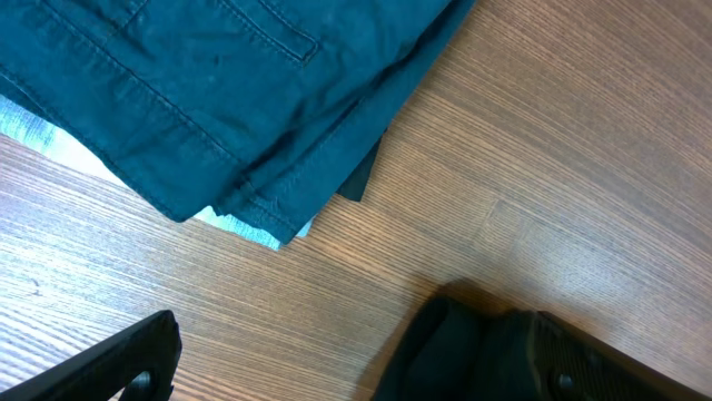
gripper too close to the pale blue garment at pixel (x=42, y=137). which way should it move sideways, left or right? Right.
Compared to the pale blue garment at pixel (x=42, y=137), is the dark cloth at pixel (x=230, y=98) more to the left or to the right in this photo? Right.
